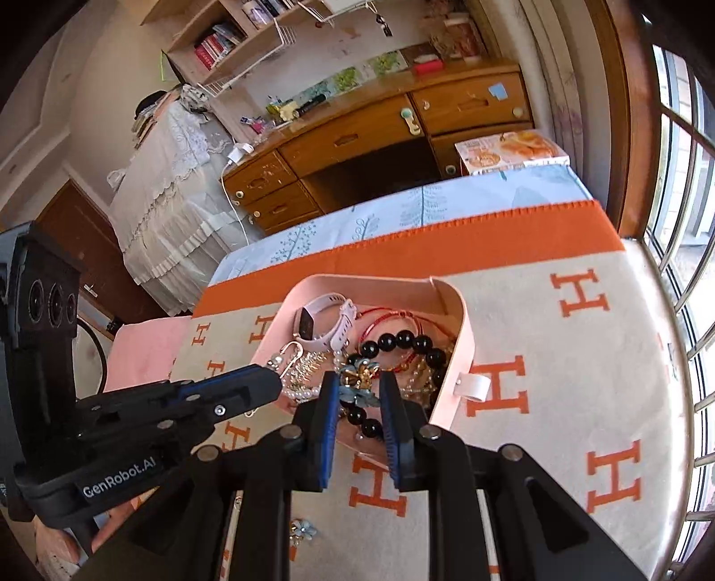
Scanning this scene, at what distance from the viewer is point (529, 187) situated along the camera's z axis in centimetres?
25.9

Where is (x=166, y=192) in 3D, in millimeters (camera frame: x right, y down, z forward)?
(-994, -597, 1066)

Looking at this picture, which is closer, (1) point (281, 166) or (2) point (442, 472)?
(2) point (442, 472)

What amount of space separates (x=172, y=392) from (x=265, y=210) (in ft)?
3.707

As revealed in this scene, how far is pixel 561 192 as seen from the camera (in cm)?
23.1

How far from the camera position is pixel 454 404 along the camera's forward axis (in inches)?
6.75

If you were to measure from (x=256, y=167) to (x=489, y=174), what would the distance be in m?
0.904

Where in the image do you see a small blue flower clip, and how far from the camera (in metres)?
[358,393], 0.116 metres

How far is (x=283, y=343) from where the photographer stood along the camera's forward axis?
270 mm

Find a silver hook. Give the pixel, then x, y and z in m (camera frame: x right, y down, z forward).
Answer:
[300,348], at (-0.057, 0.040, 0.265)

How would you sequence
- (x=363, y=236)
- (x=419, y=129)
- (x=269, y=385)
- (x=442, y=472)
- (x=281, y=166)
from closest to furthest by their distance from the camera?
(x=442, y=472)
(x=269, y=385)
(x=363, y=236)
(x=419, y=129)
(x=281, y=166)

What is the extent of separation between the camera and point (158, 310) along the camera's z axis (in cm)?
224.2

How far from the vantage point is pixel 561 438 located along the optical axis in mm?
129

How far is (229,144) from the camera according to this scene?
106.3cm

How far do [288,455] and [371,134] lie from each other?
0.886 m

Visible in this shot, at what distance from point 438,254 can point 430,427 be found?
21.8 cm

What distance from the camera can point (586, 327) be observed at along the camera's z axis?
157 millimetres

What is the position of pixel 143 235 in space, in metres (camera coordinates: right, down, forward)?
(-1.398, -0.473, 1.322)

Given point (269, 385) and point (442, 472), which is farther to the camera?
point (269, 385)
